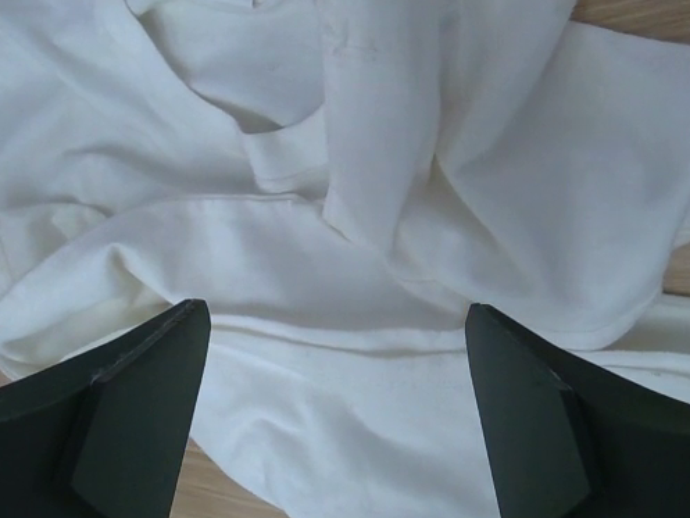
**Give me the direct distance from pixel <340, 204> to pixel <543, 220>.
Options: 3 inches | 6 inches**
3 inches

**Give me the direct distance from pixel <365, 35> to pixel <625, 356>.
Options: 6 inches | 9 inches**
6 inches

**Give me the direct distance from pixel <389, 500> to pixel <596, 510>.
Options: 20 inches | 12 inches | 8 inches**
8 inches

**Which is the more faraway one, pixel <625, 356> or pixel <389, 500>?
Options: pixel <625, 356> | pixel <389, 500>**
pixel <389, 500>

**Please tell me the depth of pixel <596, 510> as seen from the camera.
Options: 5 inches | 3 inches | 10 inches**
3 inches

